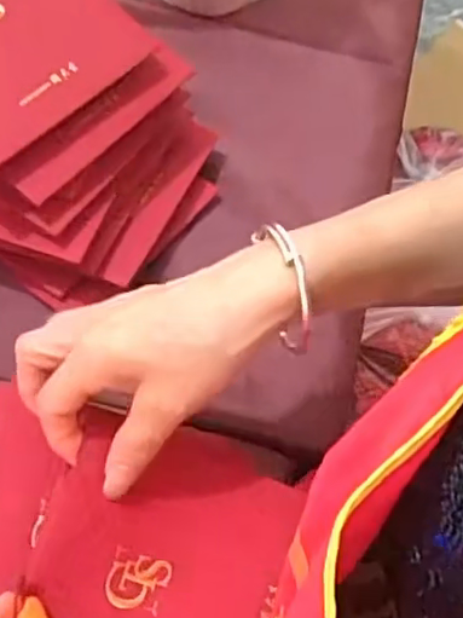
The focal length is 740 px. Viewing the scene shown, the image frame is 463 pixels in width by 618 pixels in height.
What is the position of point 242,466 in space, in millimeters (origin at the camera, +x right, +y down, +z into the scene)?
(5, 83, 386)

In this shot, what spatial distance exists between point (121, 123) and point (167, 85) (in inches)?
1.54

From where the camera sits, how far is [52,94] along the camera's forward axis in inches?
16.74

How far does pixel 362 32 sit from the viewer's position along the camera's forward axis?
0.607 meters

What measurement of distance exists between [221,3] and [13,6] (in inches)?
9.72

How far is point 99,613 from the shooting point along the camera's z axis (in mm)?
335

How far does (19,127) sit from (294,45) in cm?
26.5

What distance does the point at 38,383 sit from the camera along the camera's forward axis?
0.344 meters

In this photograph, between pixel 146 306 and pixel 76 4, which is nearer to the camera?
pixel 146 306

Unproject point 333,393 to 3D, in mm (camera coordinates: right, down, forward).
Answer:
(62, 53, 464)

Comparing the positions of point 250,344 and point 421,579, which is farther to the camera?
point 250,344

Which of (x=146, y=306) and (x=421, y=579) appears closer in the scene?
(x=421, y=579)

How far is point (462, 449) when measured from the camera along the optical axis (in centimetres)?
19.7

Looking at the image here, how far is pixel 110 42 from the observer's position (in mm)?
452

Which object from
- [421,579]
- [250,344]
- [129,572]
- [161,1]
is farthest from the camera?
[161,1]

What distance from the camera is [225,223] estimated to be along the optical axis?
522mm

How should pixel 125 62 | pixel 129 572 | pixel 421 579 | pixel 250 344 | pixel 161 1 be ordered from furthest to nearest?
1. pixel 161 1
2. pixel 125 62
3. pixel 129 572
4. pixel 250 344
5. pixel 421 579

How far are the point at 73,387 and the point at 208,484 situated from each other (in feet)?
0.308

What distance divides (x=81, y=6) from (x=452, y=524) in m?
0.383

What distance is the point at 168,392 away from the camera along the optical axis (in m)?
0.312

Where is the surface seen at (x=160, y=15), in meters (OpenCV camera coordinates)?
(-0.058, -0.232, 0.599)

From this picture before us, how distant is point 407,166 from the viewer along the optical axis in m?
1.050

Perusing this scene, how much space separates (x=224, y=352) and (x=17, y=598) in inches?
5.58
